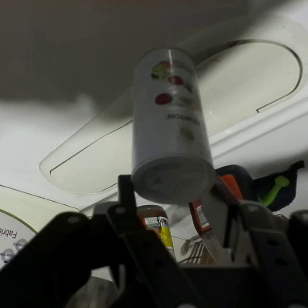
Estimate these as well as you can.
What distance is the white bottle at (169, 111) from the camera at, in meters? ~0.159 m
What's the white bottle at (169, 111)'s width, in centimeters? ~3.8 cm
